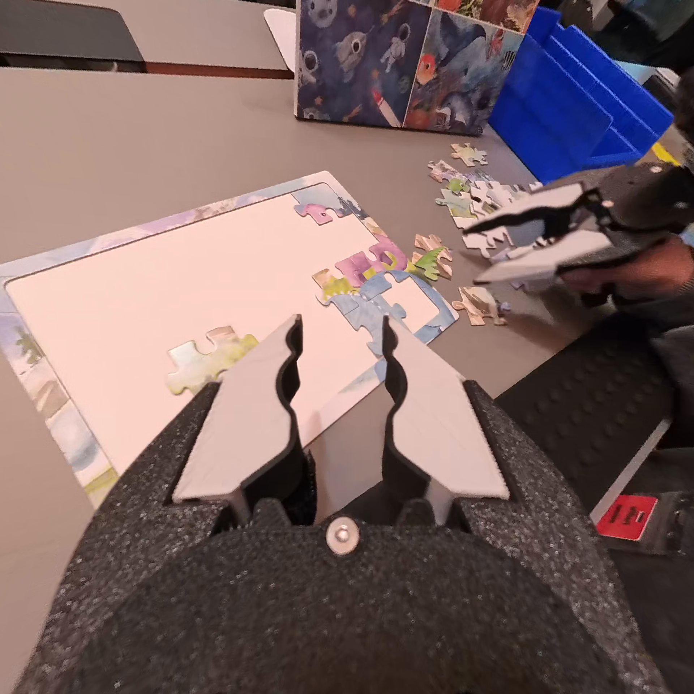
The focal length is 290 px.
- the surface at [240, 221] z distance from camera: 26.2 centimeters
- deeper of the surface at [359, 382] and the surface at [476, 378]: the surface at [476, 378]
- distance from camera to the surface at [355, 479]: 20.2 centimeters
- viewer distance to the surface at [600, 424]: 25.3 centimeters
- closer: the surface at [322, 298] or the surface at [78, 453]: the surface at [78, 453]
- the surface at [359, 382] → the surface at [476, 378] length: 11.5 centimeters
